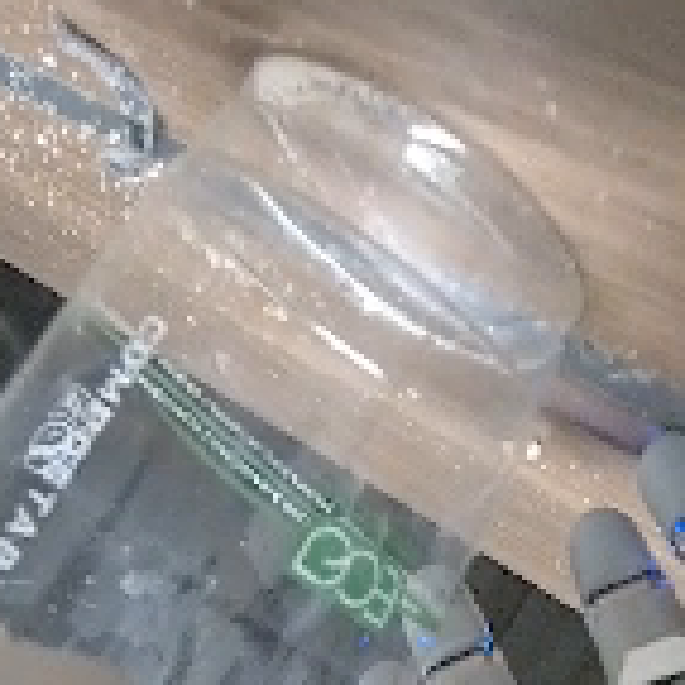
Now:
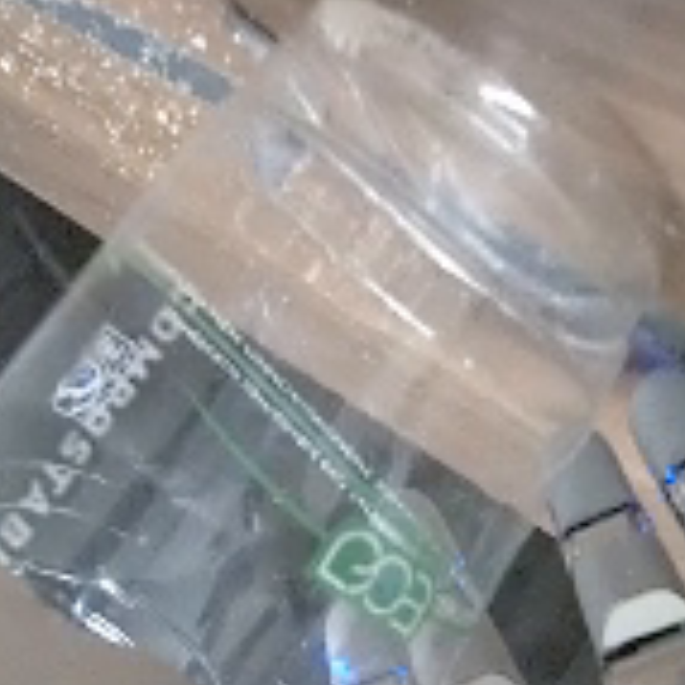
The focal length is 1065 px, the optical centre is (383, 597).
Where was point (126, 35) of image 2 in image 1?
out of view
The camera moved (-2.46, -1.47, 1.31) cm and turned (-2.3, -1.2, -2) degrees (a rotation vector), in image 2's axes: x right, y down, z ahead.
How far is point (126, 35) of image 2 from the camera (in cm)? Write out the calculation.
In image 1: out of view, so can't triangulate
Estimated depth: about 22.1 cm
